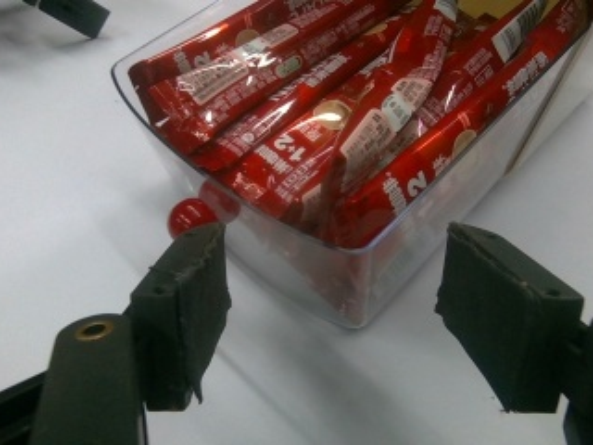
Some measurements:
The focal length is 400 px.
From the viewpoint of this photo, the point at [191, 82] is 15.3 centimeters away.
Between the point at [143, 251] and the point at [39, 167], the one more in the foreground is the point at [143, 251].
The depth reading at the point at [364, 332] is 14.7 centimeters.
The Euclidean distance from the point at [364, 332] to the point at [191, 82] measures 11.4 centimeters.
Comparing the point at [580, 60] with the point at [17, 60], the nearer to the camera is the point at [580, 60].
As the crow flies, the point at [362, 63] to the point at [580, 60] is 8.0 centimeters.
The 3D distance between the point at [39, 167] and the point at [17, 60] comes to 12.3 centimeters.
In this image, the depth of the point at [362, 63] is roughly 17.3 centimeters.
